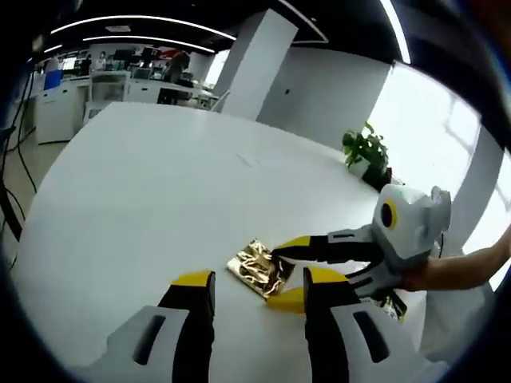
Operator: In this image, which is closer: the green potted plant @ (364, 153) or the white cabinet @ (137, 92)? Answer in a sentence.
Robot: That's the green potted plant.
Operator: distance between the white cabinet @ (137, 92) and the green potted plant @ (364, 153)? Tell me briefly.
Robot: Roughly 88.6 inches.
